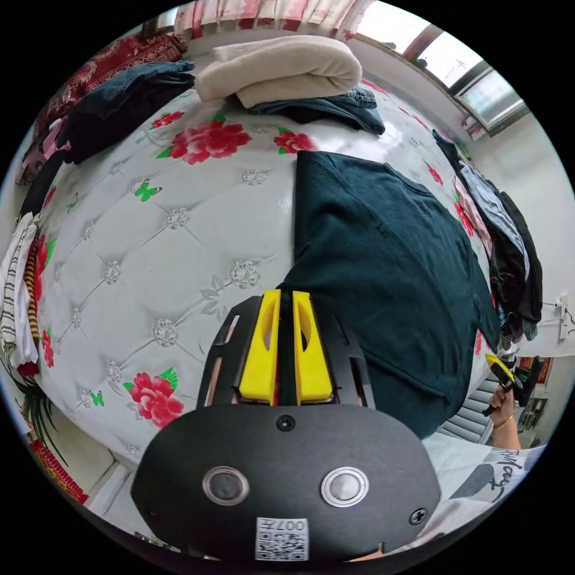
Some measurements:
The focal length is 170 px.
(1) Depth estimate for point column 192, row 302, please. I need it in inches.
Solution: Around 7.0 inches.
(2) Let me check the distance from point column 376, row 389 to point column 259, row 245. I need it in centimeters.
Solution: Around 25.0 centimeters.
